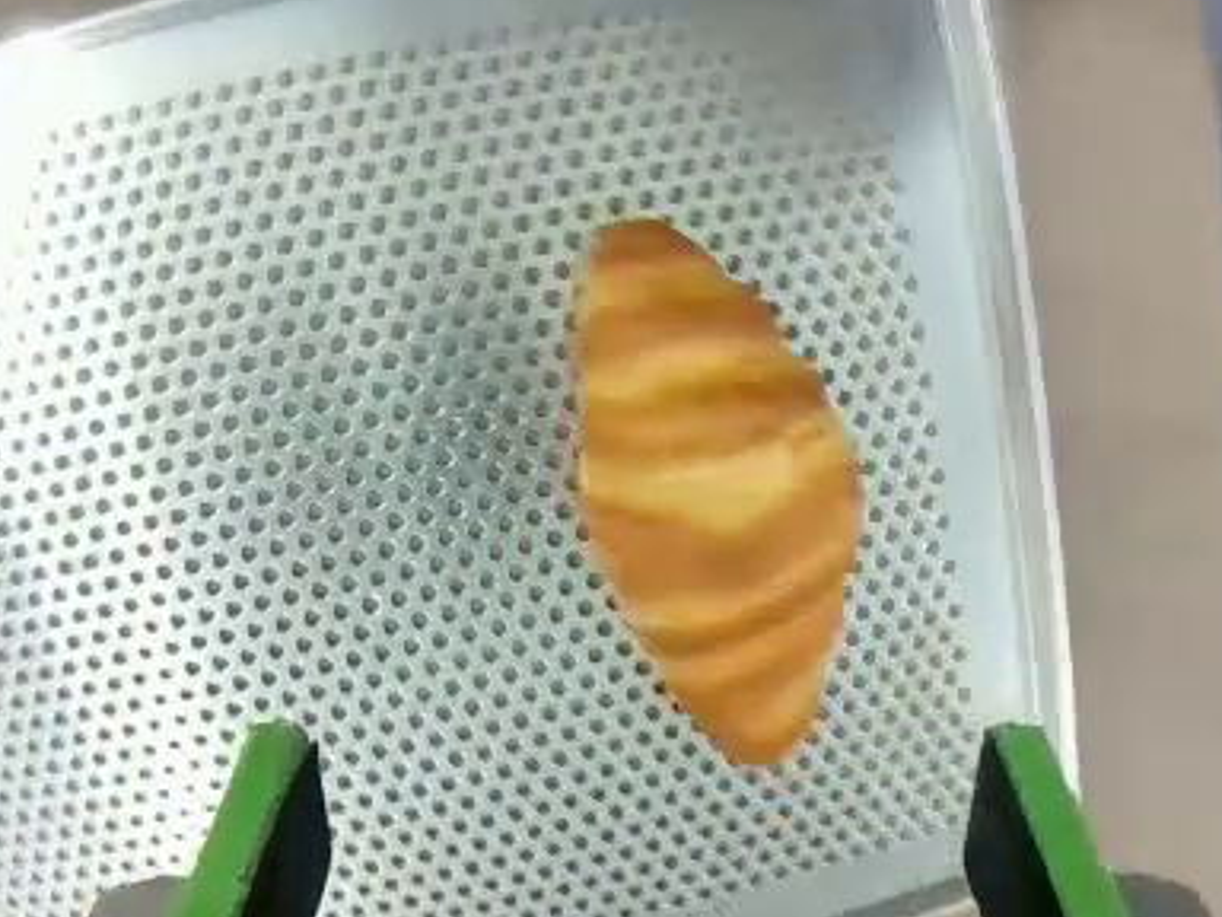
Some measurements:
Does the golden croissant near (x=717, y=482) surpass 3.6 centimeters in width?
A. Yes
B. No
A

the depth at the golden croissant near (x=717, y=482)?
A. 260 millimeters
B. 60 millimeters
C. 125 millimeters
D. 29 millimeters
A

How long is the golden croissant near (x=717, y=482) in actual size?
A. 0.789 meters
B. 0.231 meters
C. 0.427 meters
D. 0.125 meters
D

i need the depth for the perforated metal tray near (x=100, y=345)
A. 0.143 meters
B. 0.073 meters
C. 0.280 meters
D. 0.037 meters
C

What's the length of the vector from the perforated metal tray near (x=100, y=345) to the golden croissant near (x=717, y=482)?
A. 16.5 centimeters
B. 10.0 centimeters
A

